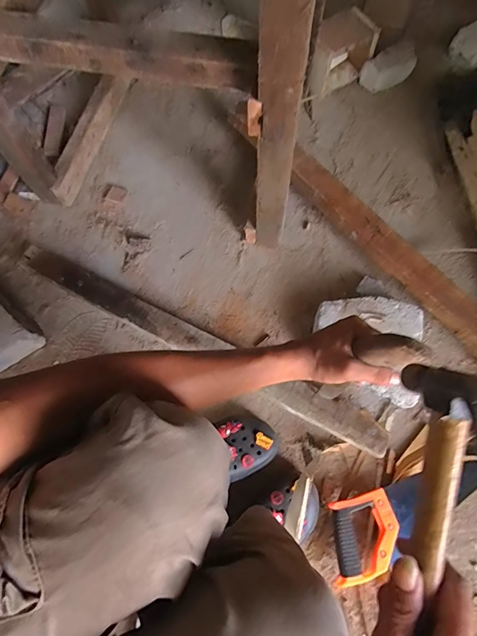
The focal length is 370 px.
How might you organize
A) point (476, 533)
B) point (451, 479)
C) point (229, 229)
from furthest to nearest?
point (229, 229)
point (476, 533)
point (451, 479)

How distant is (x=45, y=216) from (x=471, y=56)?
116.7 cm

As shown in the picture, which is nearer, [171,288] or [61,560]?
[61,560]

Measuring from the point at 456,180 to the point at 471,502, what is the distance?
69.7 cm

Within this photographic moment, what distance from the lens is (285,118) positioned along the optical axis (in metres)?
0.516

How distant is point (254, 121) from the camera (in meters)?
0.538

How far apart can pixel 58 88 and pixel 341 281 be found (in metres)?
0.873

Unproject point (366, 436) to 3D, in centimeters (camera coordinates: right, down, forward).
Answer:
(22.7, 21.0, 66.0)

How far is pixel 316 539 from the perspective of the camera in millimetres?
648

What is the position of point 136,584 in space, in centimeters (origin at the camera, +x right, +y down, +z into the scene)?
(-5.6, 14.5, 20.4)

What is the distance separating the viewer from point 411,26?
41.71 inches

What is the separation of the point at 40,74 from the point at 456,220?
105.8cm

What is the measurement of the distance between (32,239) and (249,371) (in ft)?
2.393

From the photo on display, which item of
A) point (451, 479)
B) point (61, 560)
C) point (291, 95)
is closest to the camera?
point (61, 560)

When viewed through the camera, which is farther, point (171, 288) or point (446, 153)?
point (446, 153)

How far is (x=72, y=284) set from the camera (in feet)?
2.578

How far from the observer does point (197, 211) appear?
34.59 inches

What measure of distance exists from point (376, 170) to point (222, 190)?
0.386m

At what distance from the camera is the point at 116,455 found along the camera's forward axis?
0.727ft

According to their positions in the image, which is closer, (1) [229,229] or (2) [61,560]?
(2) [61,560]

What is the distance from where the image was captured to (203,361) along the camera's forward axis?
14.43 inches

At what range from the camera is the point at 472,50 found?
0.983 meters

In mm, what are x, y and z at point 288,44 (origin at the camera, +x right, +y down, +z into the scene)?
(57, -311, 424)
